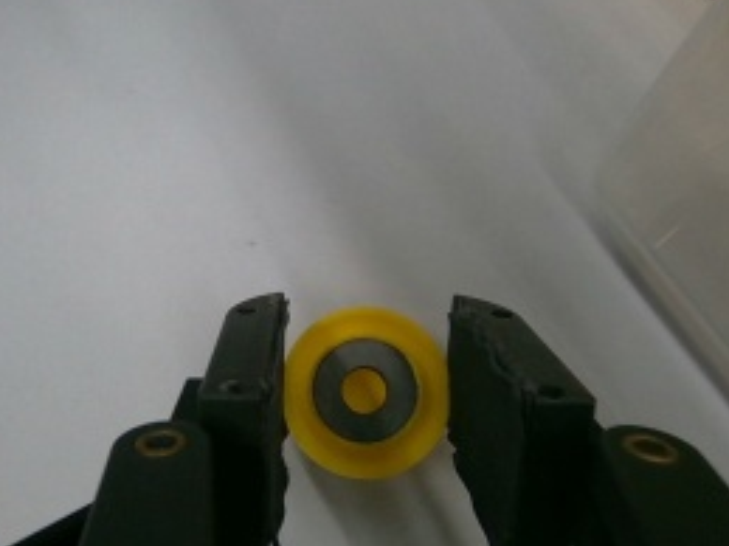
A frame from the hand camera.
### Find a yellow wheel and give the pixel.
(367, 392)

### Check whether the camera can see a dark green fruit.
No

